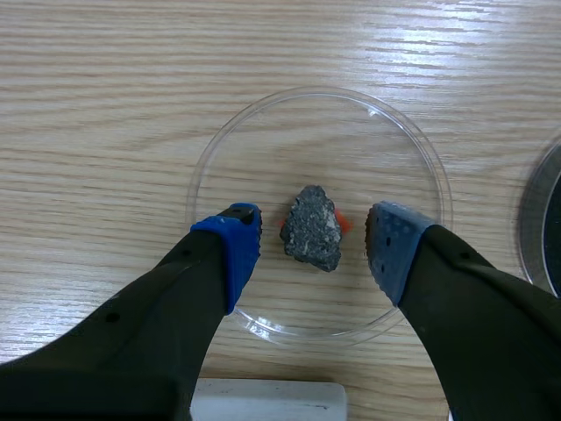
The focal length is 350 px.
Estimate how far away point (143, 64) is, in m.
0.122
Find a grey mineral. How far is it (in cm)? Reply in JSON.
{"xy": [313, 229], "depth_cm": 10.8}
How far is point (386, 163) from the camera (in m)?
0.125
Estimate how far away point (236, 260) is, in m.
0.114
